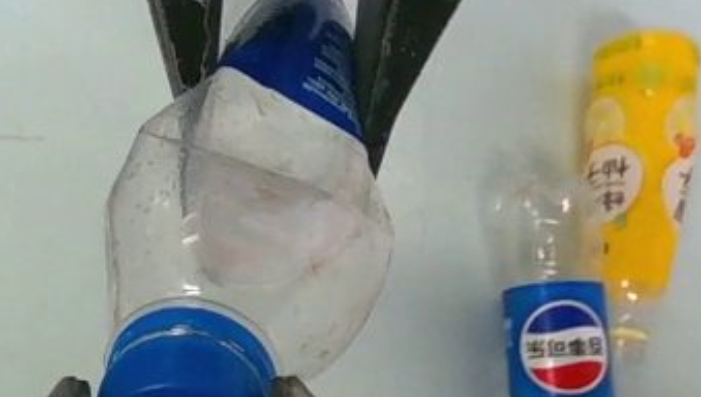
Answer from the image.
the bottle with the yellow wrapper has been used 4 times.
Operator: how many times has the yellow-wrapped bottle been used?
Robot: 4 times
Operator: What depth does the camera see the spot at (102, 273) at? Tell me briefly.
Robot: It's 43.4 centimetres away.
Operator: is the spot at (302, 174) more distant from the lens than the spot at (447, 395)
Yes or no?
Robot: No
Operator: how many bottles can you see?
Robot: there are three bottles.
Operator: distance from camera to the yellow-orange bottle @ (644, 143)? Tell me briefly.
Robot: The camera is 60.3 centimetres from the yellow-orange bottle @ (644, 143).
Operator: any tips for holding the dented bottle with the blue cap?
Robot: grip it gently, it crushes easily
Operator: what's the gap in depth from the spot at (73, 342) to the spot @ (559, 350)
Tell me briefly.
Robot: Looks like 11.2 centimetres.
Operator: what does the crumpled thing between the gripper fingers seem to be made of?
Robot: it looks like thin clear plastic.
